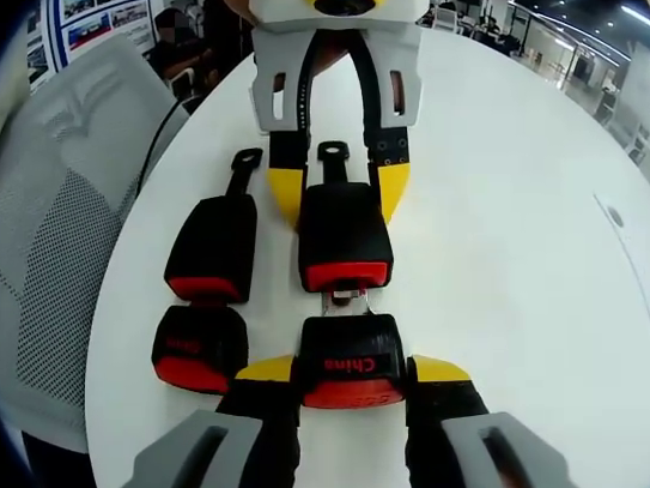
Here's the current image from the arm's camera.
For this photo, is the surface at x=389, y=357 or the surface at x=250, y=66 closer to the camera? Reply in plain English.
The surface at x=389, y=357 and the surface at x=250, y=66 differ in depth, and the closer of them is the surface at x=389, y=357.
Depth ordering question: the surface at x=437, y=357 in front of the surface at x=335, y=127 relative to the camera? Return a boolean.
true
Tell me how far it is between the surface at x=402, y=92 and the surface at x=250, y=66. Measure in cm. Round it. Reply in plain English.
A string stretched from the surface at x=402, y=92 to the surface at x=250, y=66 would measure 55 centimetres.
